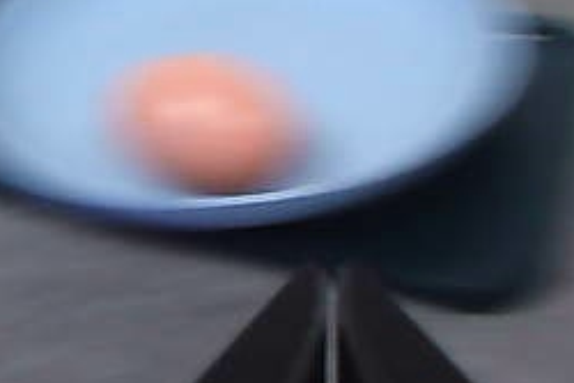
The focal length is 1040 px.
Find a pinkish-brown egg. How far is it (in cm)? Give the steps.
Pixel: (203, 118)
Edge pixels: (118, 123), (297, 123)
Span in pixels = 297 - 118 = 179 px
Physical span ~ 5.7 cm
Distance from the camera = focal length * physical span / span in pixels = 1040 * 5.7 / 179 = 33.1 cm
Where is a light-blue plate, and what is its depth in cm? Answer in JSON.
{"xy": [391, 42], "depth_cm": 40.1}
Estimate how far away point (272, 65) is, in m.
0.401
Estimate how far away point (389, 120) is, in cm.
36.2
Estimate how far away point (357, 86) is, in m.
0.384
